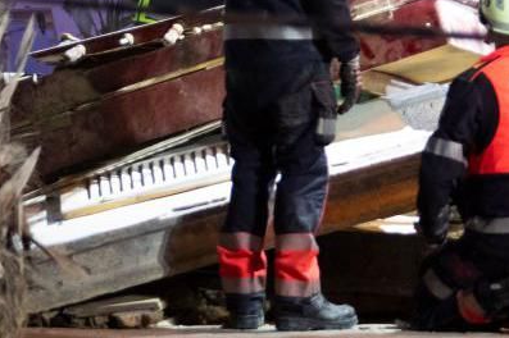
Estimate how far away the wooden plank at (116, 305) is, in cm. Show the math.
Endpoints: (68, 307), (165, 302)
Physical size ≈ 35.5 cm
Apparent size = √((165 − 68)² + (307 − 302)²) = 97 px
Focal length ≈ 3670 px
Distance = focal length × physical size ÷ apparent size = 3670 × 35.5 ÷ 97 = 1343.1 cm
